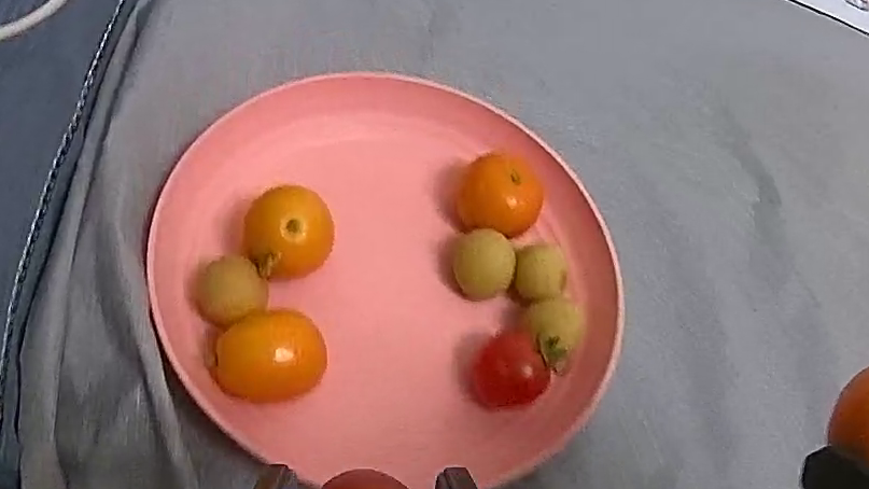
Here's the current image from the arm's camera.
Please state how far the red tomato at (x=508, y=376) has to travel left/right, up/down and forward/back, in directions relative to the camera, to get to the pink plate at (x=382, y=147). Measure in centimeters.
left: 5.0cm / up: 10.1cm / forward: 5.5cm

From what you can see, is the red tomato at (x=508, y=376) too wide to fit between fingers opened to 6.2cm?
nope

